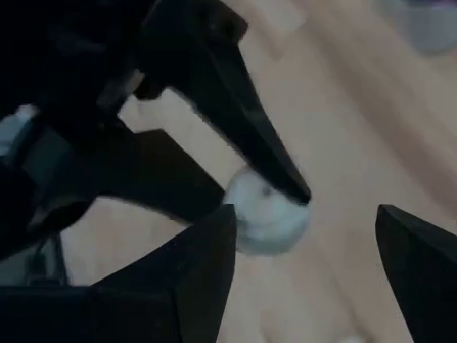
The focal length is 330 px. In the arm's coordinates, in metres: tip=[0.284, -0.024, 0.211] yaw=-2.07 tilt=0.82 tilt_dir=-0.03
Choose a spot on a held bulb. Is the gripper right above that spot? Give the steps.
Held bulb: pixel (267, 215)
Spot straight below the gripper: (399, 259)
Error right in the image: about -0.015 m
Error up in the image: about 0.002 m
Image right, in the arm's axes = (cos(yaw), sin(yaw)) = (cos(-2.07), sin(-2.07)) = (-0.479, -0.878)
Image up, in the arm's axes = (-sin(yaw), cos(yaw)) = (0.878, -0.479)
Move = error right * image right + error up * image up = -0.015 * (-0.479, -0.878) + 0.002 * (0.878, -0.479) = (0.009, 0.012) m
Goal = tip + move = (0.284, -0.024) + (0.009, 0.012) = (0.293, -0.012) m
Distance to move = sqrt(0.009^2 + 0.012^2) = 0.015 m
Lined up (within 0.02 m)? 0.015 < 0.02, so yes
